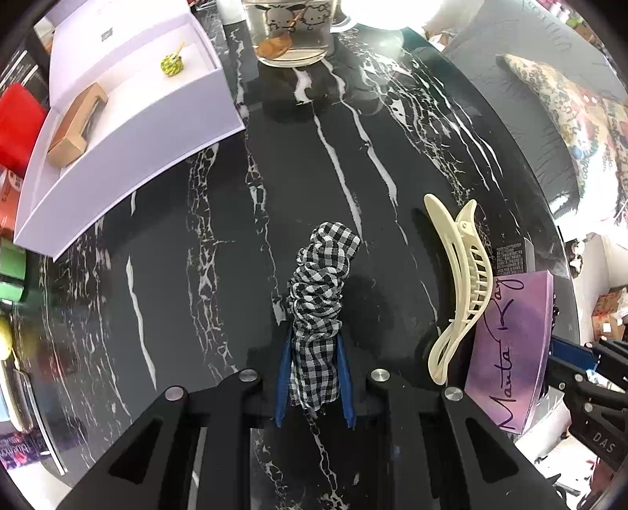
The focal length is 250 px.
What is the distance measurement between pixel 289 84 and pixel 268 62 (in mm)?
39

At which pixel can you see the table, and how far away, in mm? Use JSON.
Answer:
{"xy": [392, 115], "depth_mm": 165}

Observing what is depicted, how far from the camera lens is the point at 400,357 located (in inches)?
4.87

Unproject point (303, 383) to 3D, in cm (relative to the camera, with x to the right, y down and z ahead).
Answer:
(-0.5, 6.4, 10.9)

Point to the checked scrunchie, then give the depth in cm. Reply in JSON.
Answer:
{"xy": [318, 298], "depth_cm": 10.8}

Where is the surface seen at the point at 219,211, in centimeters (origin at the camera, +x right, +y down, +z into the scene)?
(-5.9, -2.8, 14.3)

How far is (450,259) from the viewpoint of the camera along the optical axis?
0.428ft

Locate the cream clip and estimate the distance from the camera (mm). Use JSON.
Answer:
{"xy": [459, 290], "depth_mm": 122}

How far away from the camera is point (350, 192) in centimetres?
14.7

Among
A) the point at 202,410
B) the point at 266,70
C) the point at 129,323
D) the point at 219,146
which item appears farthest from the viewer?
the point at 266,70

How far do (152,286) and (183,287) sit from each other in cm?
2.4

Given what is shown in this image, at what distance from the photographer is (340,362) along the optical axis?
96 millimetres

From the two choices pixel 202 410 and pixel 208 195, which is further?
pixel 208 195

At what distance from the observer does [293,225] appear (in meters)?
0.141

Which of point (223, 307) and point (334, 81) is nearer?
point (223, 307)

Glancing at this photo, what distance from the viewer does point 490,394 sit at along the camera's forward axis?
0.298ft

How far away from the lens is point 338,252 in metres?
0.109

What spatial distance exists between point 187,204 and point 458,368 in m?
0.205

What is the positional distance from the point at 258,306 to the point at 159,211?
9.7 cm

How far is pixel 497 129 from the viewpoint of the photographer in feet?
0.566
